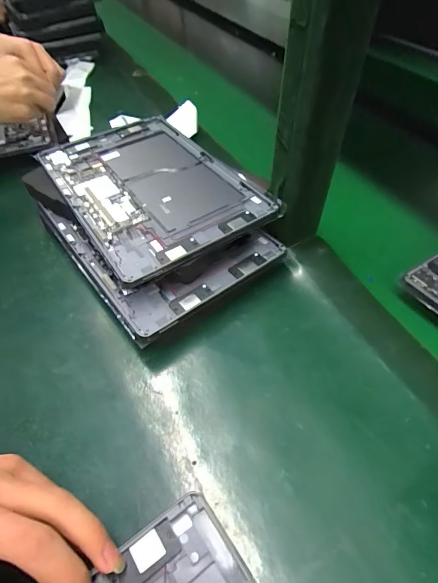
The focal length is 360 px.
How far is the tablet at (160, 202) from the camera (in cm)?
38.8
